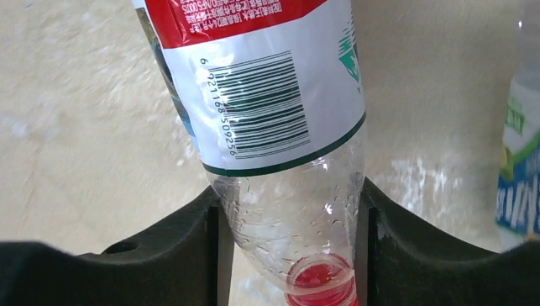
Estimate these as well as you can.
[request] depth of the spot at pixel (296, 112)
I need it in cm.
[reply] Looks like 9.0 centimetres.
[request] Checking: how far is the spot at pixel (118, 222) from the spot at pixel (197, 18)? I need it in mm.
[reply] About 175 millimetres.
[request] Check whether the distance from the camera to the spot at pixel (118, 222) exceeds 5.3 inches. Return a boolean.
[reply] True
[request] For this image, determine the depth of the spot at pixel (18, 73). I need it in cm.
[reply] It's roughly 20.3 centimetres from the lens.
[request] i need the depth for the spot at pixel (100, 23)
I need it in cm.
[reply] The depth is 18.3 centimetres.
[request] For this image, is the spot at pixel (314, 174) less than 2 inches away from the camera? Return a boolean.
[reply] False
